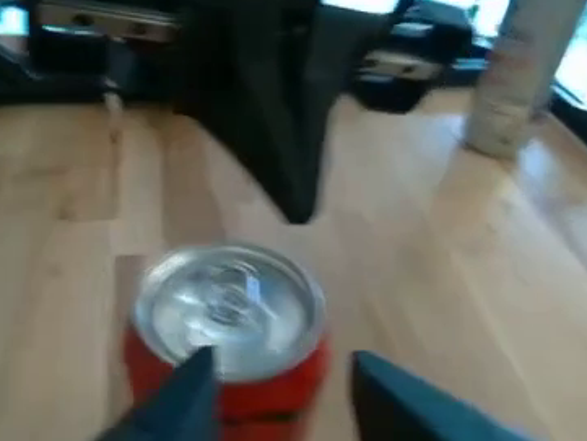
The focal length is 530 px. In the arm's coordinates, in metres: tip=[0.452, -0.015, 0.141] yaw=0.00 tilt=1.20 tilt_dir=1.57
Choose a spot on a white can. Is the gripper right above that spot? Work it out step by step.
White can: pixel (556, 17)
Going straight down, the gripper lands: below the picture
Error right in the picture ≈ 0.206 m
Error up in the picture ≈ 0.329 m
Picture right, in the arm's axes = (cos(yaw), sin(yaw)) = (cos(0.00), sin(0.00)) = (1.000, 0.000)
Picture up, in the arm's axes = (-sin(yaw), cos(yaw)) = (0.000, 1.000)
Move = error right × picture right + error up × picture up = 0.206 × (1.000, 0.000) + 0.329 × (0.000, 1.000) = (0.206, 0.329) m
Goal = tip + move = (0.452, -0.015) + (0.206, 0.329) = (0.658, 0.314) m
Length of the move = √(0.206² + 0.329²) = 0.388 m
Lined up (within 0.02 m)? 0.388 ≥ 0.02, so no
